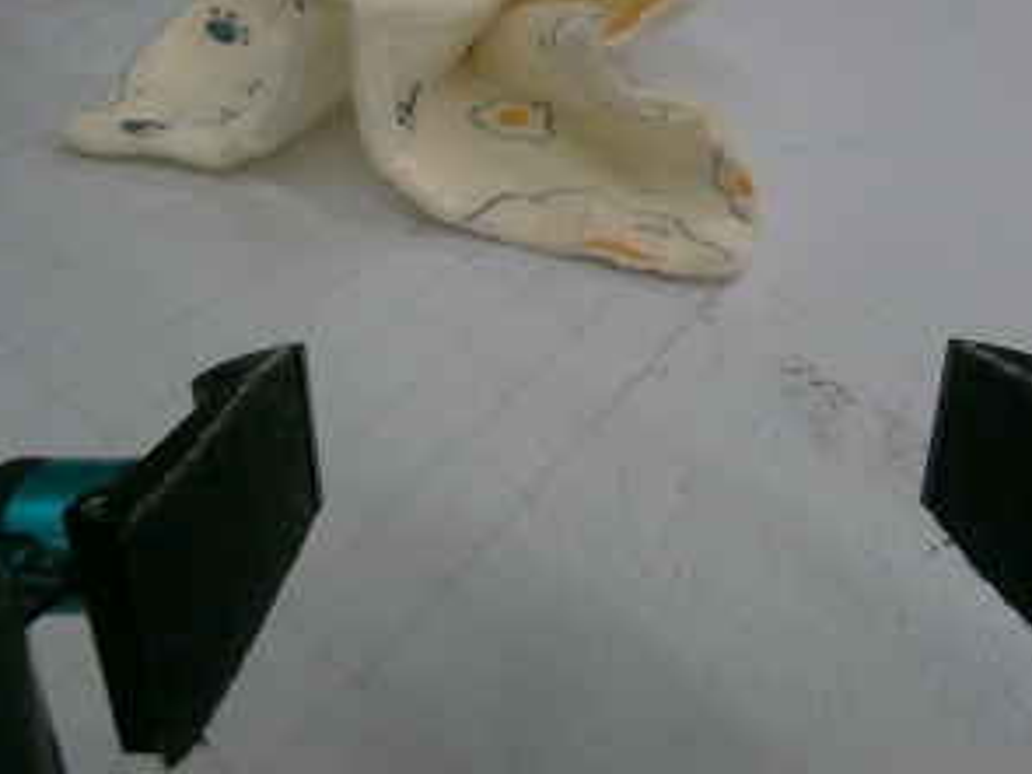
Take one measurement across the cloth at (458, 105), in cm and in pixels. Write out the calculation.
Real size ≈ 18.6 cm
Edges: (99, 105), (690, 105)
Apparent size = 690 - 99 = 591 px
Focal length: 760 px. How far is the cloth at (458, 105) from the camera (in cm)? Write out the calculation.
Distance from the camera = focal length × real size / apparent size = 760 × 18.6 / 591 = 23.9 cm
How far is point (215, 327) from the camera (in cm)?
18.7
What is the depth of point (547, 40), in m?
0.227
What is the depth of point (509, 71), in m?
0.244
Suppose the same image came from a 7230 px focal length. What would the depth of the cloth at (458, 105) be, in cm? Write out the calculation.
Distance from the camera = focal length × real size / apparent size = 7230 × 18.6 / 591 = 227.5 cm
